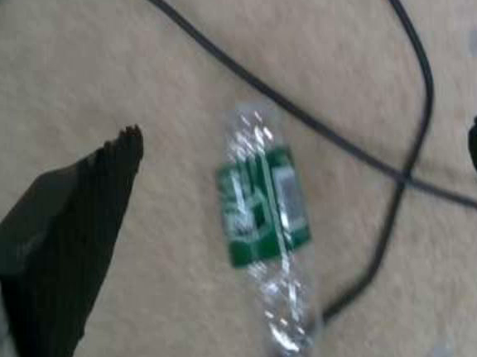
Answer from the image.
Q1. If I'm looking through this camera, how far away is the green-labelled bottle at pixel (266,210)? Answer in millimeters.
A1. About 262 millimeters

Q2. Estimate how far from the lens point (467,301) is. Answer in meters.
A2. About 0.320 meters

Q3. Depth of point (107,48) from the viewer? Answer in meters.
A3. About 0.307 meters

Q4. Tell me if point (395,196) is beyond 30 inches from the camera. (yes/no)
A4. No

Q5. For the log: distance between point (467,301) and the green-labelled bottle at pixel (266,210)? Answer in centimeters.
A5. About 18.9 centimeters

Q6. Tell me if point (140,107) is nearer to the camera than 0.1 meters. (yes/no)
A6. No

